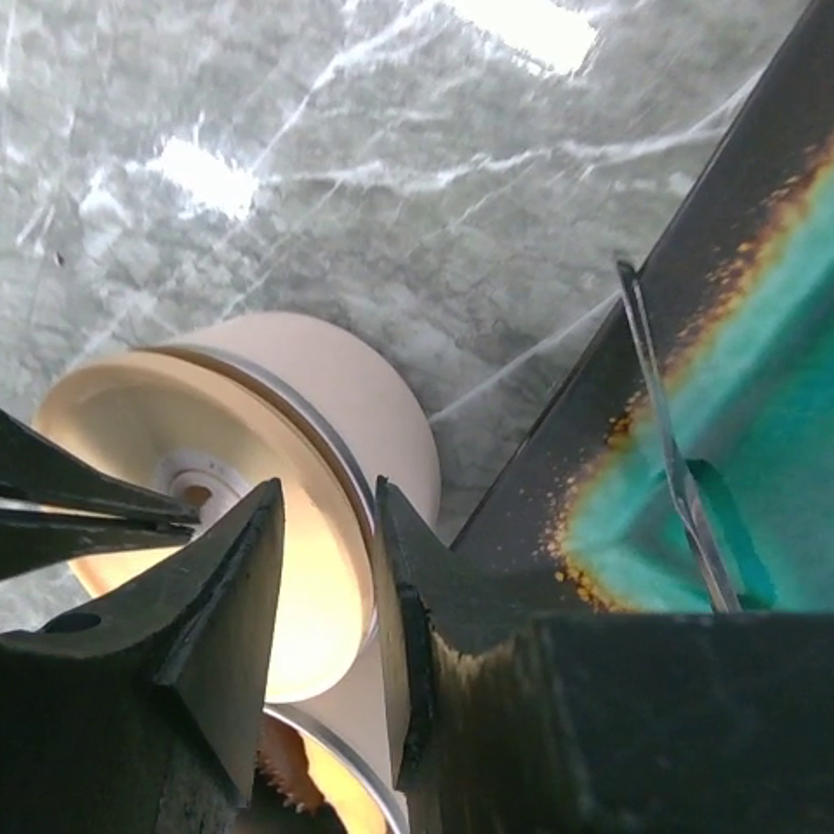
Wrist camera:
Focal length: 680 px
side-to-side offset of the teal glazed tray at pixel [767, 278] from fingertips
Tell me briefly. My estimate is 106 mm to the right.
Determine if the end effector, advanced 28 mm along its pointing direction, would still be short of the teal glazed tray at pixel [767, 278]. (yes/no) yes
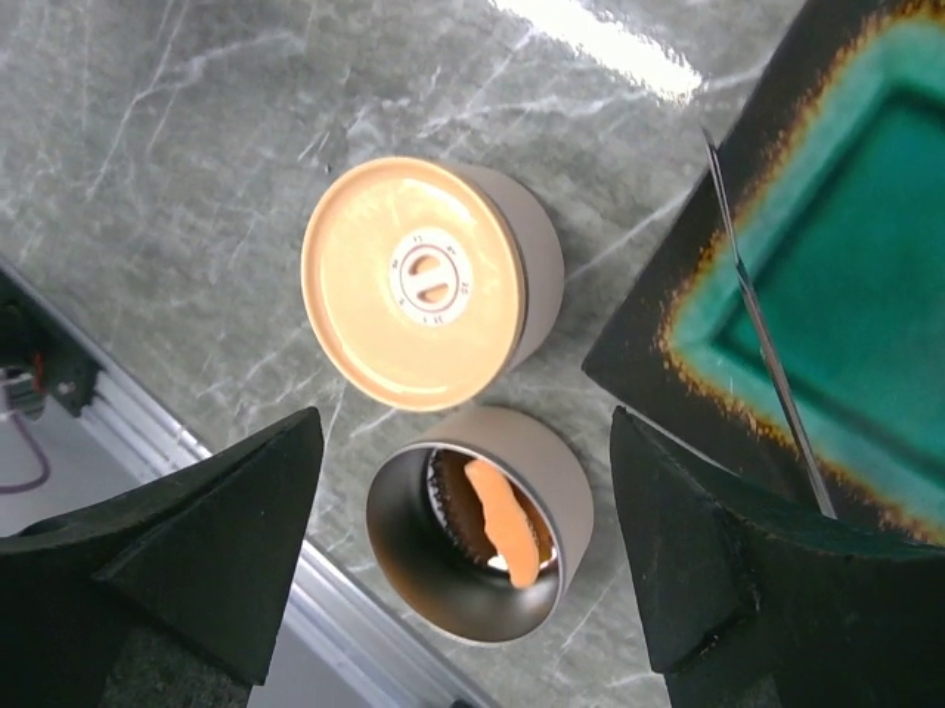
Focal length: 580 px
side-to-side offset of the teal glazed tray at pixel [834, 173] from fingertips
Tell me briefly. My estimate is 144 mm to the right.
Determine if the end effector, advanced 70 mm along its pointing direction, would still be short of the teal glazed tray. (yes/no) yes
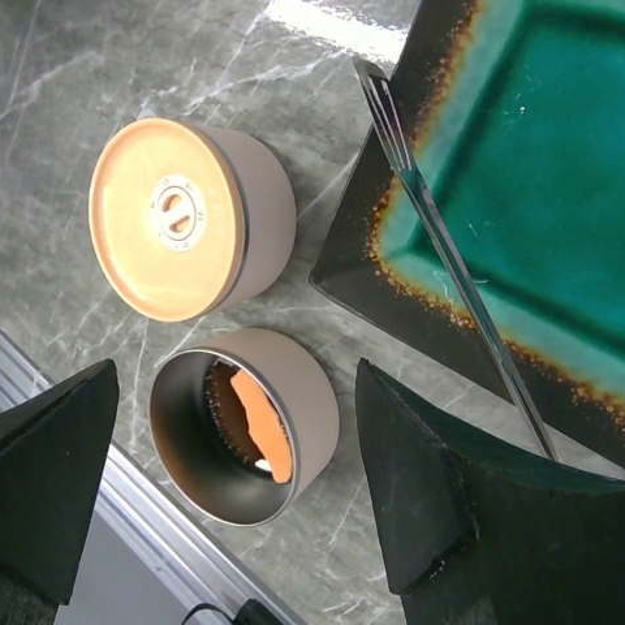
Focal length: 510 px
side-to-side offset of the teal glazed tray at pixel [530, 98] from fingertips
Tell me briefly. My estimate is 130 mm to the right.
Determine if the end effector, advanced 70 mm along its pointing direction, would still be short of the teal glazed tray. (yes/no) yes
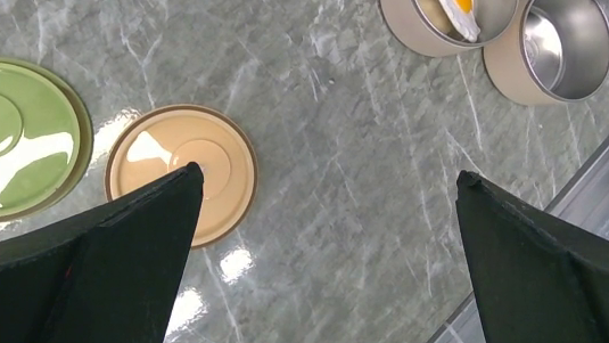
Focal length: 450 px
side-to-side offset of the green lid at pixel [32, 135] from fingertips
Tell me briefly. My estimate is 216 mm to the left.
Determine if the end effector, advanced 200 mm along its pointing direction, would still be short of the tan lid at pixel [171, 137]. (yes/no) no
